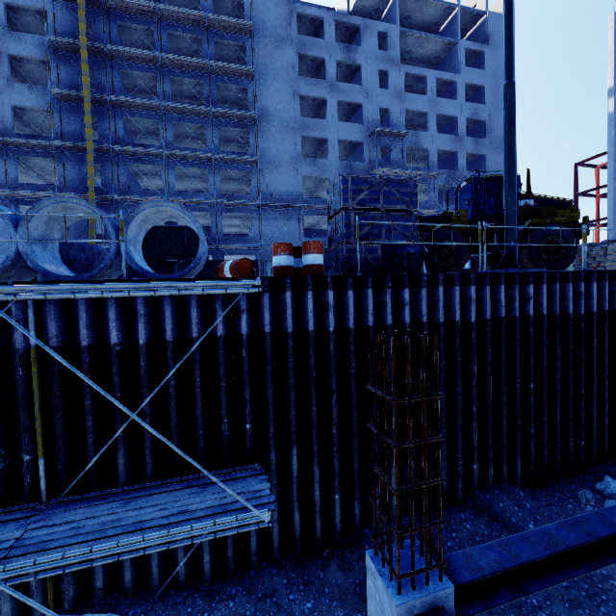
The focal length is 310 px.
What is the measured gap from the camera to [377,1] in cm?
3456

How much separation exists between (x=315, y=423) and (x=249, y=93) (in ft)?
108

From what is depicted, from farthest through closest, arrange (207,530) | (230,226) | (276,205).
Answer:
(230,226) > (276,205) > (207,530)

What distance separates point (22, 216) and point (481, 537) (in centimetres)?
1285

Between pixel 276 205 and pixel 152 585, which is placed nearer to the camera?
pixel 152 585

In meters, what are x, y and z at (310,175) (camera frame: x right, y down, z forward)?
(0.25, -13.49, 31.39)

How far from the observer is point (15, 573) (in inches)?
170

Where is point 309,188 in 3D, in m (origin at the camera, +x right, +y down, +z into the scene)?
(0.17, -14.13, 36.31)

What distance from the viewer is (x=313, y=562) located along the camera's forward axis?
274 inches

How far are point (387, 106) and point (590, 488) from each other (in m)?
36.5

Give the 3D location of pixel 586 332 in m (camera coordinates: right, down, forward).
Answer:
(8.58, 0.76, 9.48)

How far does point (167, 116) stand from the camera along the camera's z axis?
91.1 ft

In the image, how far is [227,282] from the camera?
495 cm

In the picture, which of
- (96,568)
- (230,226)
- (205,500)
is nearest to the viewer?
(205,500)

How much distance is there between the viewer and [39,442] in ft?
18.4

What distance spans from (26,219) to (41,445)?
4.30 metres

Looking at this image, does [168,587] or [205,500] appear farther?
[168,587]

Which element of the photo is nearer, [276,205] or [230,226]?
[276,205]

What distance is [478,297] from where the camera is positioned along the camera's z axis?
8406mm

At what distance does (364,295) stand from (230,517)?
517 centimetres

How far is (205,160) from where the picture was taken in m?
28.4

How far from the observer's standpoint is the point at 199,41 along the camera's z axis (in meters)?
29.5

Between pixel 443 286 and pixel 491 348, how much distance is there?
7.86 ft
